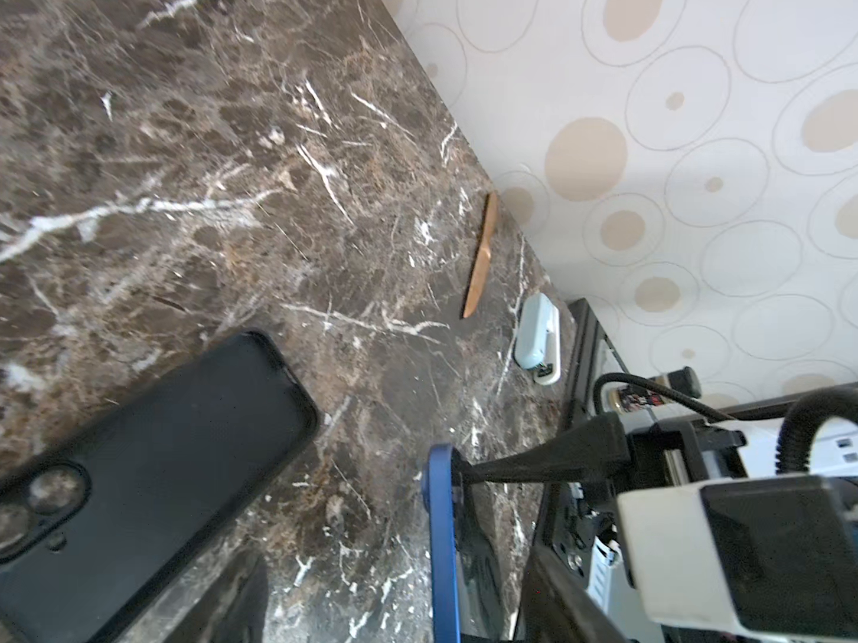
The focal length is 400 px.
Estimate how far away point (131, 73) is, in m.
0.240
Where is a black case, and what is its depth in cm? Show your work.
Location: (126, 509)
Opposite edges: (85, 424), (200, 552)
Size in the image = √((200 - 85)² + (552 - 424)²) = 172 px
Actual size ≈ 7.5 cm
Distance = focal length × actual size / size in the image = 400 × 7.5 / 172 = 17.4 cm
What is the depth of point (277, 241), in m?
0.275
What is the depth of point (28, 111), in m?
0.197
